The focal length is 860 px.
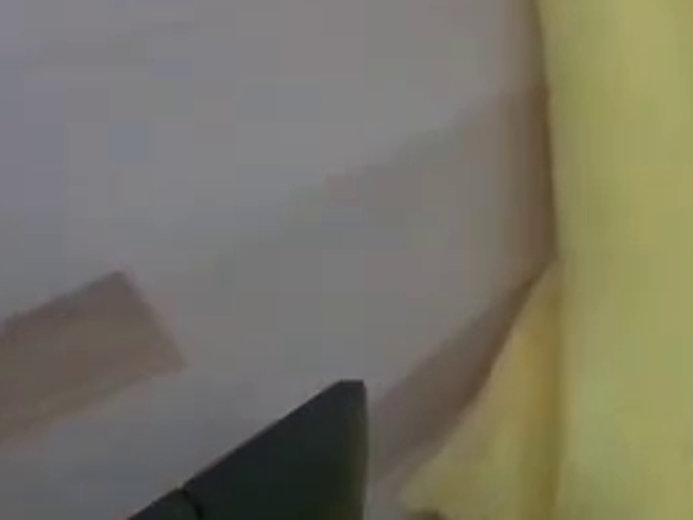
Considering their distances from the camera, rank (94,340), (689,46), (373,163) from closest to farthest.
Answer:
(94,340)
(373,163)
(689,46)

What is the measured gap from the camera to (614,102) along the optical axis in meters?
0.16

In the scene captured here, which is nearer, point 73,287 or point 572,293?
point 73,287

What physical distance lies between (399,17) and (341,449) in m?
0.09

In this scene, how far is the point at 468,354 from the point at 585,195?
39 millimetres

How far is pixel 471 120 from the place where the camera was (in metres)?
0.15

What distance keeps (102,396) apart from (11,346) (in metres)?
0.01

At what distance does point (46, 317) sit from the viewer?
0.366ft

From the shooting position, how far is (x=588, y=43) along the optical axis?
0.17 meters

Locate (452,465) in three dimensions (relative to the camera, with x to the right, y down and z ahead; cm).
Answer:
(1.6, 3.1, 12.8)

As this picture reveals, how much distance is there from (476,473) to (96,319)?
0.06m

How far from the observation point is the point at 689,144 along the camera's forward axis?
0.17m

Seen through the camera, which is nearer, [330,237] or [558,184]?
[330,237]

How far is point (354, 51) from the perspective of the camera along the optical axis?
0.483 ft

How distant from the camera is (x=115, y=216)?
120 mm

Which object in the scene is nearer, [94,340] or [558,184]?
[94,340]

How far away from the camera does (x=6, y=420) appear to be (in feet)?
0.35

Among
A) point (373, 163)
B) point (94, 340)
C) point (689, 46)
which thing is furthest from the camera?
point (689, 46)

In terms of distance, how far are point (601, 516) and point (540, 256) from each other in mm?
45

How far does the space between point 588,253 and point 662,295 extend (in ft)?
0.06

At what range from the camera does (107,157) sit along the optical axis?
12.2 centimetres

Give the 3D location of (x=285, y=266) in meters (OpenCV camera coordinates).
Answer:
(-0.008, 0.001, 0.128)

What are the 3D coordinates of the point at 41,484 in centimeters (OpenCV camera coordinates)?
(-3.5, 2.6, 10.5)
